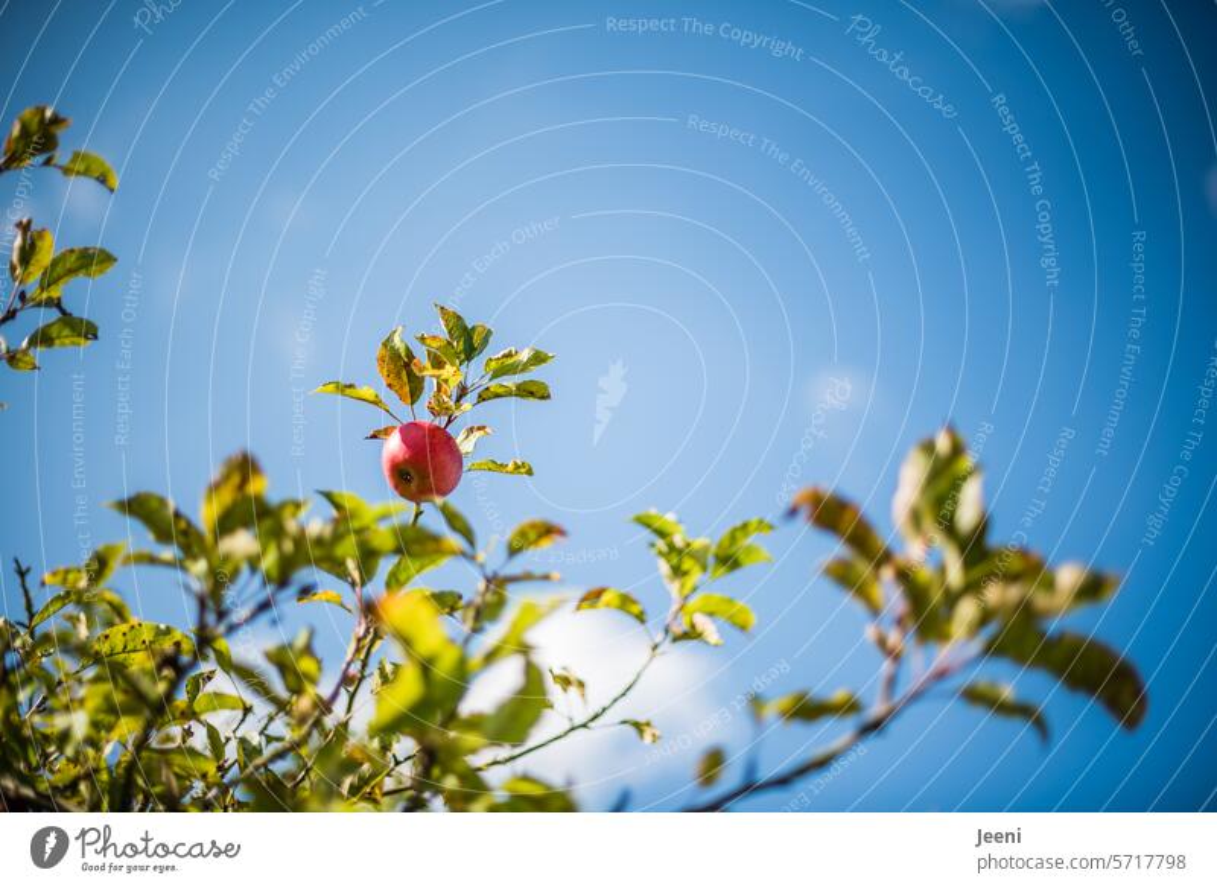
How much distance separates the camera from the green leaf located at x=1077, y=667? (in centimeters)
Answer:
I'd estimate 43 cm.
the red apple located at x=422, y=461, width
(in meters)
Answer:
0.06 m, roughly.
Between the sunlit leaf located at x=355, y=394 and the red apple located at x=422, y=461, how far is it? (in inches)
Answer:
Somewhere around 4 in.
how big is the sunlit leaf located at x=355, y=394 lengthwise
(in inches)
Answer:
About 3 in, I think.
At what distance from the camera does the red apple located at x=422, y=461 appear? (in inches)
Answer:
Its depth is about 25 in.
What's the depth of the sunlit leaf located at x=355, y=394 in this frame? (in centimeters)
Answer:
That's 68 cm.
